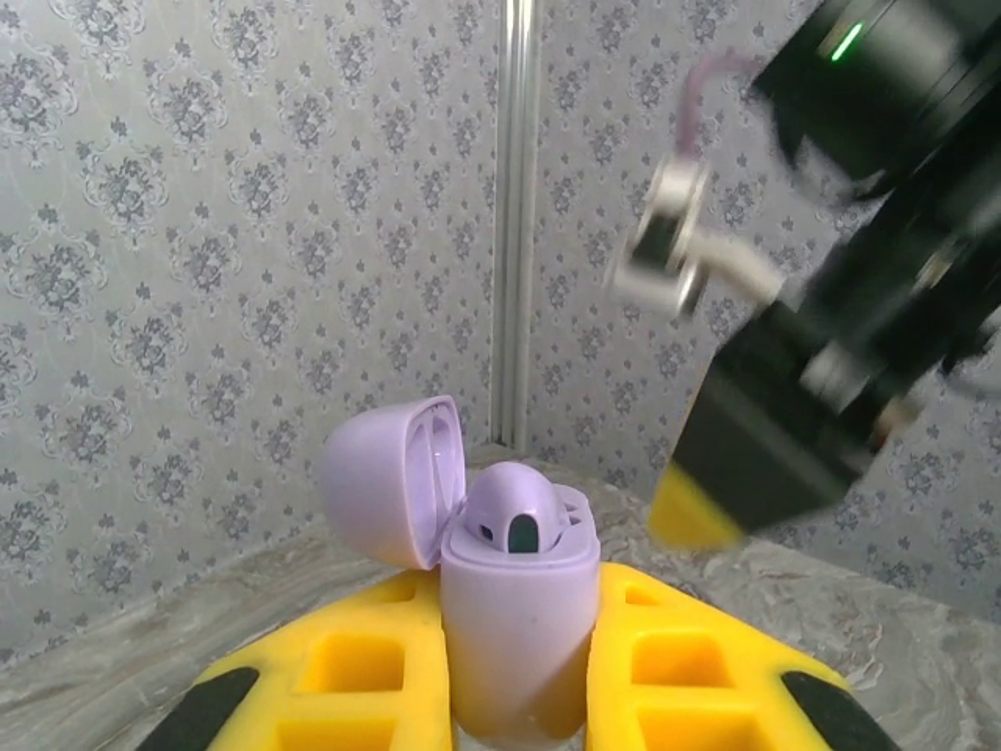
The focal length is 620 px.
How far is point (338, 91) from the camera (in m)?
0.628
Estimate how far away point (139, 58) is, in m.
0.483
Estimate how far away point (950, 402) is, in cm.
61.8
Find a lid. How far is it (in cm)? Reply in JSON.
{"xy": [394, 460], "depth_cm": 7.6}
